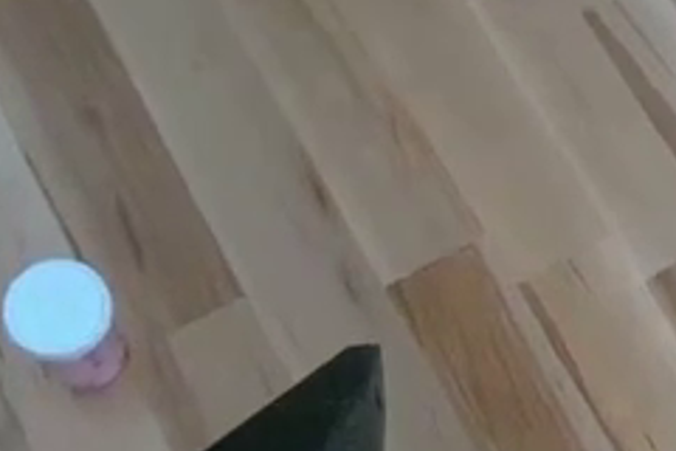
From the lens, the white cap near (54, 303) is about 239 millimetres away.
The estimated width of the white cap near (54, 303) is 27 millimetres.
